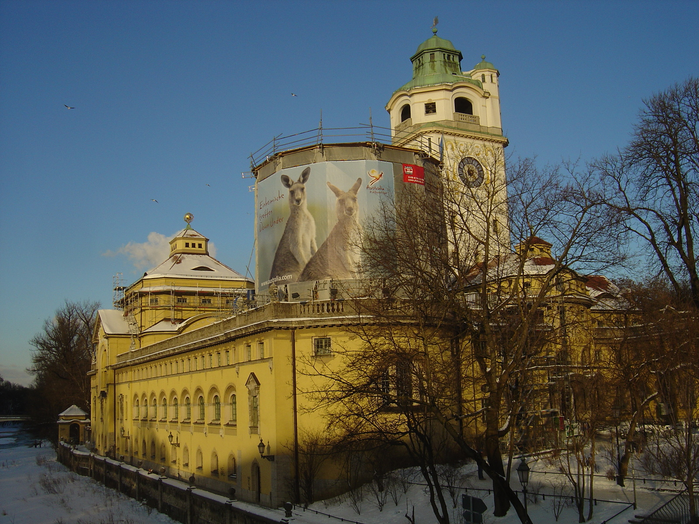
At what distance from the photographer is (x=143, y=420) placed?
54.2 meters

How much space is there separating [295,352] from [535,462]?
1151 centimetres

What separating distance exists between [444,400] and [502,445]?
24.5 feet

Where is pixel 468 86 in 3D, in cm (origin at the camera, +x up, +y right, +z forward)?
(1387, 939, 5362)

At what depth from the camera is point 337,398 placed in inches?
863

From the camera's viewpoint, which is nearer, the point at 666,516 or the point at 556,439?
the point at 666,516

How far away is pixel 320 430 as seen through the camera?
30.8 metres

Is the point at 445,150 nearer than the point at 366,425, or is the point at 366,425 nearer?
the point at 366,425

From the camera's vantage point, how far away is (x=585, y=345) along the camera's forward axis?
93.2 feet

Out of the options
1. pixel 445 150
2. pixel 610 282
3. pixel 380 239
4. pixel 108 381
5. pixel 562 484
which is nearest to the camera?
pixel 562 484

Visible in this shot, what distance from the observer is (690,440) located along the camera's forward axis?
18.2 metres

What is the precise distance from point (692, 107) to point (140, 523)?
33.7 metres

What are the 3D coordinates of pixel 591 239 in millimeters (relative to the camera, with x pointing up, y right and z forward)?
(729, 7688, 21609)

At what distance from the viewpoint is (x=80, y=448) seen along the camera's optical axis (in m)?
72.7

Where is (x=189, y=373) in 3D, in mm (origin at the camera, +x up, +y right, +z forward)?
(-7088, -10139, 43156)

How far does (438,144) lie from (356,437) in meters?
28.2

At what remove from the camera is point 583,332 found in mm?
33969

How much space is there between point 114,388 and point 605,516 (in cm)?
5342

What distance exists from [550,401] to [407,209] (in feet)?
42.0

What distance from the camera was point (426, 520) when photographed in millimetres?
24906

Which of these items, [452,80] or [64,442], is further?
[64,442]

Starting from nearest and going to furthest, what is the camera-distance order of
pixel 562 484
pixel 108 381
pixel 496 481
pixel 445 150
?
pixel 496 481, pixel 562 484, pixel 445 150, pixel 108 381

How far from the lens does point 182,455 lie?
44.2m
